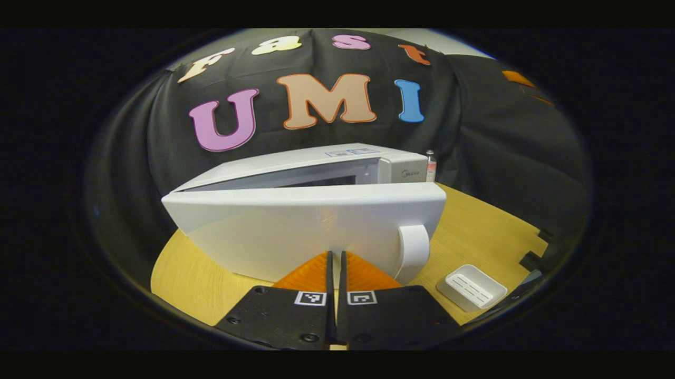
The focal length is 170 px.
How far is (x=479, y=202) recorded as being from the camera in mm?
478

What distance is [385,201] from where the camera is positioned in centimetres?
12.4

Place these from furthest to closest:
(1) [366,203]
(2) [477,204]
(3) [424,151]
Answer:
(3) [424,151]
(2) [477,204]
(1) [366,203]

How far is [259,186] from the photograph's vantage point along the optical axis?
0.20m

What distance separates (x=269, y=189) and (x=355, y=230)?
0.09 meters

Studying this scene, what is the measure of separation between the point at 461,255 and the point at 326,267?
35.4cm

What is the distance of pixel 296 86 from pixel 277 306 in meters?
0.67

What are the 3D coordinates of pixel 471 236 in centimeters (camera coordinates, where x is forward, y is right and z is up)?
(33.2, 36.1, -13.5)

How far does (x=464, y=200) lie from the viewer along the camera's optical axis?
518mm

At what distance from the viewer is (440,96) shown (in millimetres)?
636

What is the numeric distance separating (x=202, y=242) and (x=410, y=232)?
0.26m

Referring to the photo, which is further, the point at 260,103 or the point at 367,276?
the point at 260,103

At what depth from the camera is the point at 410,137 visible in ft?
2.34

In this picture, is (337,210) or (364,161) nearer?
(337,210)

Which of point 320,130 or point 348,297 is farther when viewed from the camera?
point 320,130

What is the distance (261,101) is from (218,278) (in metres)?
0.63

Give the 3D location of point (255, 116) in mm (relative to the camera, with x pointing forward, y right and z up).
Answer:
(496, -295, 314)

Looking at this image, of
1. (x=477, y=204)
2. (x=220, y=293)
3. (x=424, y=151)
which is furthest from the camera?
(x=424, y=151)

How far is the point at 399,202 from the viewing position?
0.408 feet

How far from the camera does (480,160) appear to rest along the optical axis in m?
0.72

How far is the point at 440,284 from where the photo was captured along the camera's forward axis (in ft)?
0.71

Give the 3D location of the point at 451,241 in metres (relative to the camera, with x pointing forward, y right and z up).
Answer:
(0.334, 0.287, -0.141)
